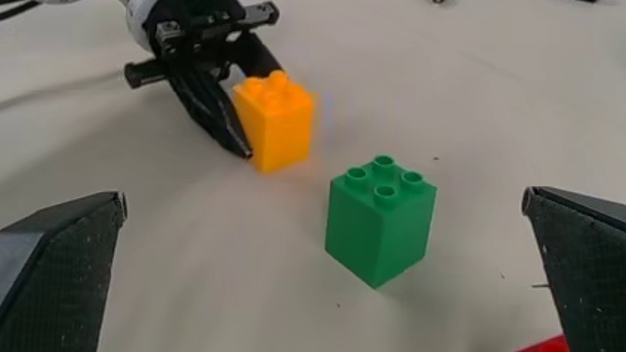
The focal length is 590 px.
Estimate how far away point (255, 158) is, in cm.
30.9
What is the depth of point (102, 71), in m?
0.410
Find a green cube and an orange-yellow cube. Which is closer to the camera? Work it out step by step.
Green cube: at (379, 203), depth ≈ 22.5 cm
Orange-yellow cube: at (274, 107), depth ≈ 29.3 cm
Comparison: 22.5 < 29.3
Closer: green cube
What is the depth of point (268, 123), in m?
0.292
